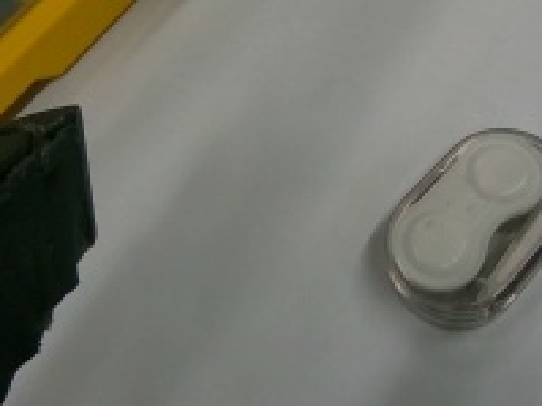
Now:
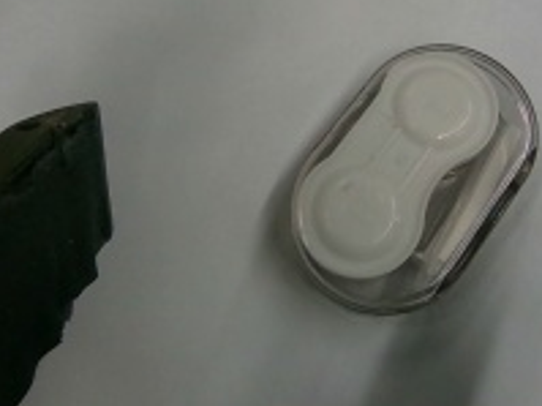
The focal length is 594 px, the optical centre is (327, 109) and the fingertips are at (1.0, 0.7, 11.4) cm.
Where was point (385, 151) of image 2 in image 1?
[459, 201]
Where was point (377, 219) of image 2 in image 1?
[450, 248]
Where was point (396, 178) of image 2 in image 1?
[466, 220]
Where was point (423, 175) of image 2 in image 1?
[487, 220]
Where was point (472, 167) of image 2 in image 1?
[526, 221]
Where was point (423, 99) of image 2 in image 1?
[490, 166]
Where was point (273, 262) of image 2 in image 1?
[371, 286]
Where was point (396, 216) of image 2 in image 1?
[464, 247]
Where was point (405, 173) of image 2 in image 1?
[473, 217]
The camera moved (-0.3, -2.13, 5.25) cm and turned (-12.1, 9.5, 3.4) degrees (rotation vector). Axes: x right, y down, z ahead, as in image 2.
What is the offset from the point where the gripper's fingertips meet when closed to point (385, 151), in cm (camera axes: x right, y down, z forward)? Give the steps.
Same point in image 1: (459, 201)
Lens distortion: small
Without the rotation = (459, 201) rotated by (12.1, -9.5, -3.4) degrees = (359, 69)
Disparity in y = 69 − 151 = -82 px
Pixels from centre = 69 − 109 = -40 px
Depth = (focal length × move down − pixels from centre × move ahead) ÷ disparity = (594 × (-2.13) − (-40) × 5.25) ÷ (-82) = (-1265.22 − (-210)) ÷ (-82) = -1055.22 ÷ (-82) = 12.9 cm
Right of the camera = (x − centre x) × depth ÷ focal length = (385 − 327) × 12.9 ÷ 594 = 1.3 cm
Down from the camera = (y − centre y) × depth ÷ focal length = (151 − 109) × 12.9 ÷ 594 = 0.9 cm
Offset = (right, down, depth) − fingertips = (1.3, 0.9, 12.9) − (1.0, 0.7, 11.4) = (0.3, 0.2, 1.5) cm
Between the fingers? maybe
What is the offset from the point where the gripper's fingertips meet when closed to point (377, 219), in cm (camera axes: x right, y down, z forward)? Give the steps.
Same point in image 1: (450, 248)
Lens distortion: small
Without the rotation = (450, 248) rotated by (12.1, -9.5, -3.4) degrees = (352, 114)
Disparity in y = 114 − 219 = -105 px
Pixels from centre = 114 − 109 = 5 px
Depth = (focal length × move down − pixels from centre × move ahead) ÷ disparity = (594 × (-2.13) − 5 × 5.25) ÷ (-105) = (-1265.22 − 26.25) ÷ (-105) = -1291.47 ÷ (-105) = 12.3 cm
Right of the camera = (x − centre x) × depth ÷ focal length = (377 − 327) × 12.3 ÷ 594 = 1.0 cm
Down from the camera = (y − centre y) × depth ÷ focal length = (219 − 109) × 12.3 ÷ 594 = 2.3 cm
Offset = (right, down, depth) − fingertips = (1.0, 2.3, 12.3) − (1.0, 0.7, 11.4) = (0.0, 1.6, 0.9) cm
Between the fingers? maybe
